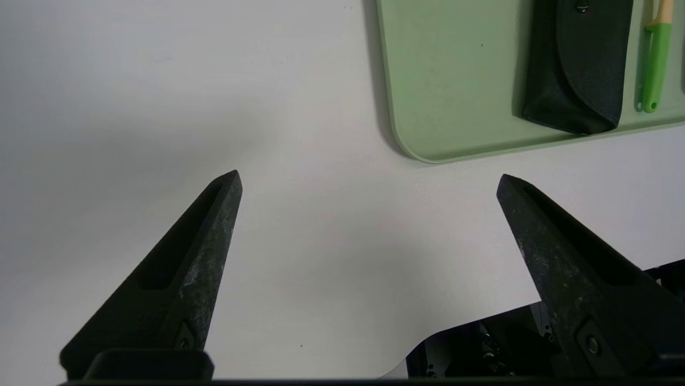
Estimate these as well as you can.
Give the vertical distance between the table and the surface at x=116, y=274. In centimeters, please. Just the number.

0.0

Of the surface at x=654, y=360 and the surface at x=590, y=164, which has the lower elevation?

surface at x=590, y=164

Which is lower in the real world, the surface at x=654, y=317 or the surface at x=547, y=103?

surface at x=547, y=103

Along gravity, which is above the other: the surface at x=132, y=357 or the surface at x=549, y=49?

surface at x=132, y=357

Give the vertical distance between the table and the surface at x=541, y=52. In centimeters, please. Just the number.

2.0

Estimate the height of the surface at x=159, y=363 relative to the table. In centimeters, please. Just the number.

18.6

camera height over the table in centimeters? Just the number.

24.7

